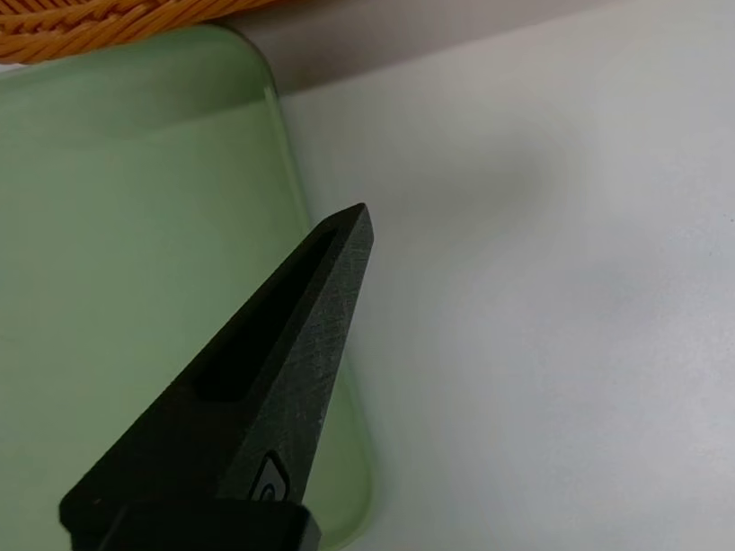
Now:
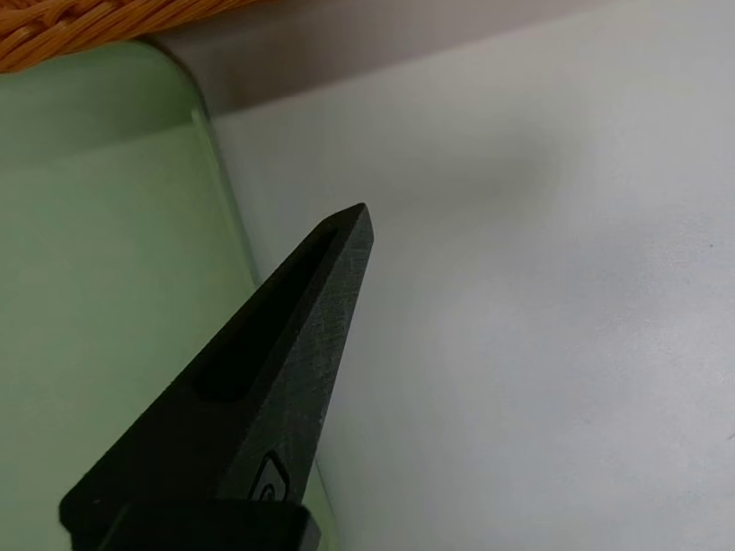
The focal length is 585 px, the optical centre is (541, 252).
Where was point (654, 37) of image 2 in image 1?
[681, 28]
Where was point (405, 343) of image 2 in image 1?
[445, 304]
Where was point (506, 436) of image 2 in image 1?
[535, 393]
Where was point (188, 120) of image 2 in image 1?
[260, 97]
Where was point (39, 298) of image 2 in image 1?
[123, 254]
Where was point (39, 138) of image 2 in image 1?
[130, 112]
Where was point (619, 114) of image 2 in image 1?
[647, 98]
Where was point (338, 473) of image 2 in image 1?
[380, 422]
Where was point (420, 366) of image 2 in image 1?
[458, 325]
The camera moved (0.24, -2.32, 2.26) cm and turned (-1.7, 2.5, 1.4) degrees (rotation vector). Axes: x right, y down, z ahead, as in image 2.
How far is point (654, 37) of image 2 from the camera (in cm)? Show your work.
In image 1: (681, 28)
Lens distortion: small
With the camera's turn undone = (681, 28) rotated by (1.7, -2.5, -1.4) degrees = (650, 7)
Shift in y = 7 - 37 = -30 px
Pixels from centre = 7 - 252 = -245 px
Depth = (focal length × move down - pixels from centre × move ahead) / shift = (585 × (-2.32) - (-245) × 2.26) / (-30) = (-1357.2 - (-553.7)) / (-30) = -803.5 / (-30) = 26.8 cm
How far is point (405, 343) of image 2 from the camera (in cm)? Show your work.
In image 1: (445, 304)
Lens distortion: small
With the camera's turn undone = (445, 304) rotated by (1.7, -2.5, -1.4) degrees = (420, 290)
Shift in y = 290 - 343 = -53 px
Pixels from centre = 290 - 252 = 38 px
Depth = (focal length × move down - pixels from centre × move ahead) / shift = (585 × (-2.32) - 38 × 2.26) / (-53) = (-1357.2 - 85.88) / (-53) = -1443.08 / (-53) = 27.2 cm
